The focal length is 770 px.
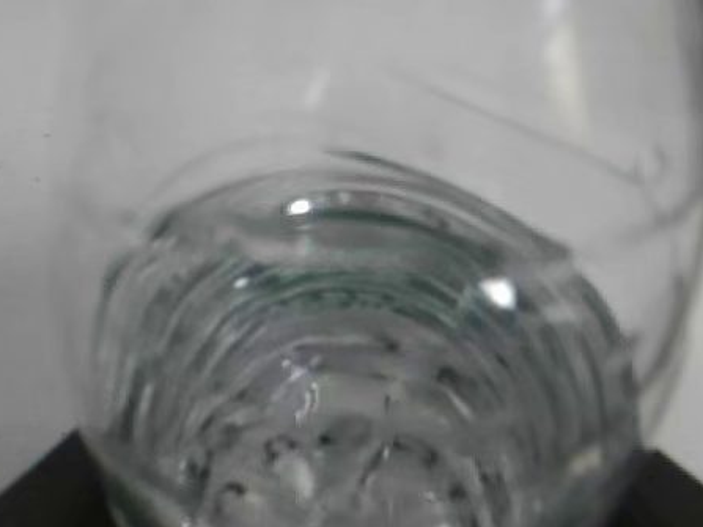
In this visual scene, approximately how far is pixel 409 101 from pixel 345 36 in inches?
1.72

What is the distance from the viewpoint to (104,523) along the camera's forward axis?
0.09m

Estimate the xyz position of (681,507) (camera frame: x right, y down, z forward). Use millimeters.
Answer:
(34, 25, 84)

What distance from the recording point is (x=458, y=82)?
0.27 metres

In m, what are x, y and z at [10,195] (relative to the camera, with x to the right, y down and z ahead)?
(-0.095, -0.019, 0.212)

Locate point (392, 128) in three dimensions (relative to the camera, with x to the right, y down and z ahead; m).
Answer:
(0.014, -0.045, 0.253)

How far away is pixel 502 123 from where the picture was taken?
0.852 ft

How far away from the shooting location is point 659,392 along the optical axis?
192 millimetres

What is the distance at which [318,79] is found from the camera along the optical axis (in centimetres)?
26.8

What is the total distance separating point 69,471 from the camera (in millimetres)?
91

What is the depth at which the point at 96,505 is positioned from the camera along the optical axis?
8.9 cm

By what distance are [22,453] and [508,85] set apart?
19.5 cm

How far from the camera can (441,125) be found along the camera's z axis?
10.08 inches

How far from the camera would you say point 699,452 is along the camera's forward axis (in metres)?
0.18

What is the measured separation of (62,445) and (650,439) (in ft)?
0.44
